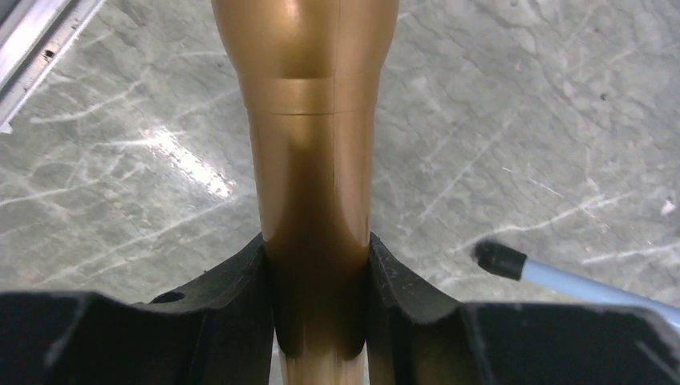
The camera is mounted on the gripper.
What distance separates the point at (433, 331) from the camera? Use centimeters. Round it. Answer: Estimated at 4 cm.
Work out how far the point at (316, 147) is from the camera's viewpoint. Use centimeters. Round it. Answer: Roughly 8 cm from the viewpoint.
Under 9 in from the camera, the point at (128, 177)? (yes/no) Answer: yes
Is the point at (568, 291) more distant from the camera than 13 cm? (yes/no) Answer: yes
